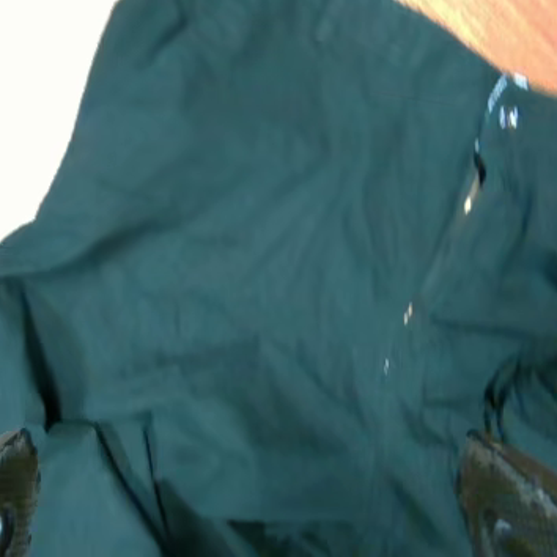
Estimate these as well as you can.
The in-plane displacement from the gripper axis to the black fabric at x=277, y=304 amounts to 0.6 inches to the right and 3.1 inches down.
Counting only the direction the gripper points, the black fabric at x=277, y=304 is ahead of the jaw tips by 7.7 inches.
